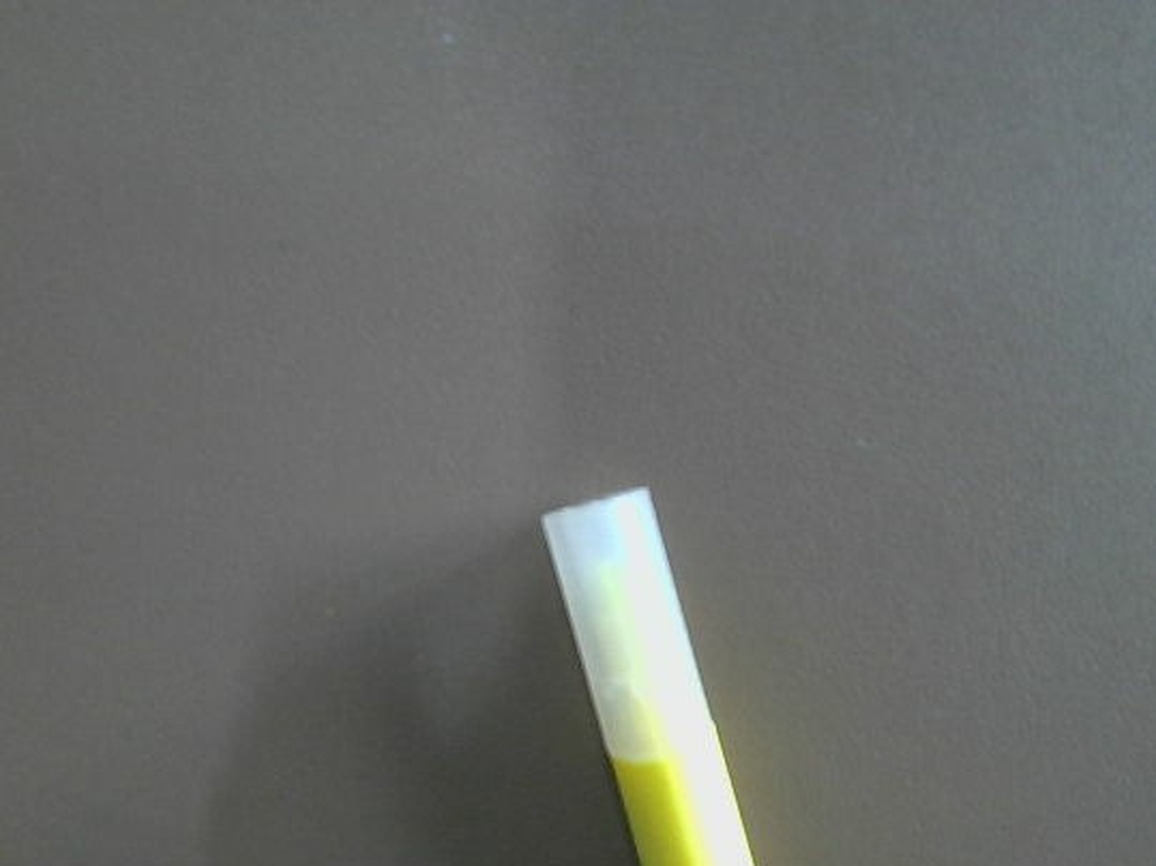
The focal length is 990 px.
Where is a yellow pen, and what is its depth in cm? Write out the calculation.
Pixel: (608, 551)
Opposite edges: (618, 784), (721, 755)
Size in pixels = sqrt((721 - 618)^2 + (784 - 755)^2) = 107 px
True size: about 1.5 cm
Distance = focal length * true size / size in pixels = 990 * 1.5 / 107 = 13.9 cm
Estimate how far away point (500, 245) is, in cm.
14.4
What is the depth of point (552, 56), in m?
0.142
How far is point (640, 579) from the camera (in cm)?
13.5
